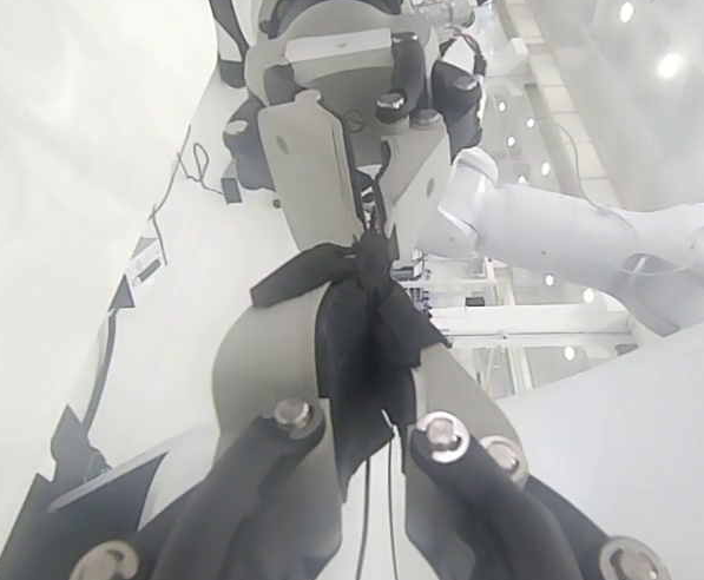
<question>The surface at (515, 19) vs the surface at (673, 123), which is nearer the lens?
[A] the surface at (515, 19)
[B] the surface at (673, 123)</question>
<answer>[B] the surface at (673, 123)</answer>
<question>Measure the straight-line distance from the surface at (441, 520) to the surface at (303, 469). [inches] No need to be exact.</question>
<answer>1 inch</answer>
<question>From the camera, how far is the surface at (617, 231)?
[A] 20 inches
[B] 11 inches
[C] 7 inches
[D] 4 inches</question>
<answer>[A] 20 inches</answer>
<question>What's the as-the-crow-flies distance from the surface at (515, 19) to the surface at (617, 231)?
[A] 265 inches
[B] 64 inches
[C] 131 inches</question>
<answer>[A] 265 inches</answer>
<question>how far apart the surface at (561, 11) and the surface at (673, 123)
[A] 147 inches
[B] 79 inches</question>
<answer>[B] 79 inches</answer>
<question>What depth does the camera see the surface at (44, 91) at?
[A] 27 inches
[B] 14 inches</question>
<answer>[B] 14 inches</answer>
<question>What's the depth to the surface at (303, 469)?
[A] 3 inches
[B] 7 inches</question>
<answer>[A] 3 inches</answer>
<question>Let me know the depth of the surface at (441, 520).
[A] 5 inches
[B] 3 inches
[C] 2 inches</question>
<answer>[B] 3 inches</answer>
